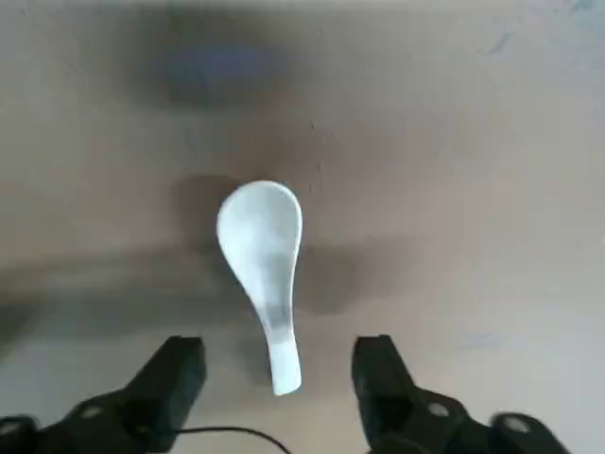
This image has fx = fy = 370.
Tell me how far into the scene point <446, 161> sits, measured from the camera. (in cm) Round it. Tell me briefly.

Point <446, 161> lies at roughly 17 centimeters from the camera.

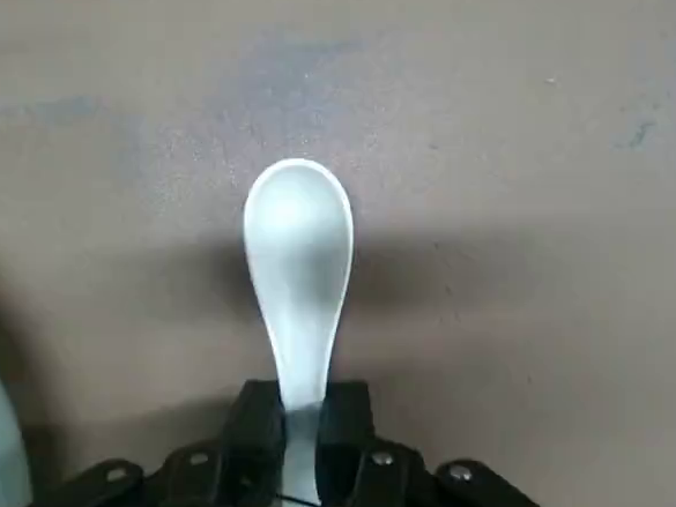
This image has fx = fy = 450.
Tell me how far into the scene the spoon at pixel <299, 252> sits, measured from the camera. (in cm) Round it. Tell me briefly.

The spoon at pixel <299, 252> lies at roughly 15 centimeters from the camera.

